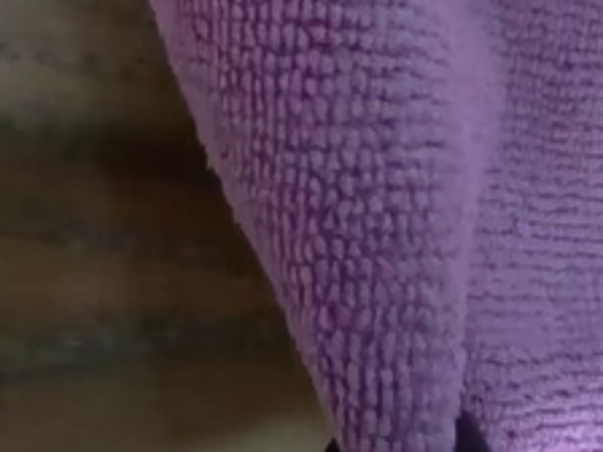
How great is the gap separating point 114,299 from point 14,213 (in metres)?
0.015

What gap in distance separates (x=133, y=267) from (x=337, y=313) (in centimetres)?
2.8

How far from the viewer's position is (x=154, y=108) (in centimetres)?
9.9

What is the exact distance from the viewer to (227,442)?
0.110 metres

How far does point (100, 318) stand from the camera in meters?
0.103

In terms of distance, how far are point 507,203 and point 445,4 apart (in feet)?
0.083

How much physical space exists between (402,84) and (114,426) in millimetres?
52

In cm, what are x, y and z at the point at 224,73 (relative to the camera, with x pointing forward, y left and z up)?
(8.7, 0.7, 1.5)

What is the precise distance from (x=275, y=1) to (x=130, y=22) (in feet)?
0.066

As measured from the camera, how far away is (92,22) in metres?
0.096

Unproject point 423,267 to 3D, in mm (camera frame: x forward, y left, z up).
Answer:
(90, -13, -4)

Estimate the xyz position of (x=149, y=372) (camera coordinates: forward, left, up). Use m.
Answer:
(0.106, 0.017, -0.017)

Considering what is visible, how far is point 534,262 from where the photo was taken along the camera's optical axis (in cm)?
10.6

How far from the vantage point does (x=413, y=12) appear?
90 millimetres

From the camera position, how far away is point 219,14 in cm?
8.6

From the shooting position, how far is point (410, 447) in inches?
3.20

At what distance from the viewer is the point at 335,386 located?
8.7 cm

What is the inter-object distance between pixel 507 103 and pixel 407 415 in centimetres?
4.0
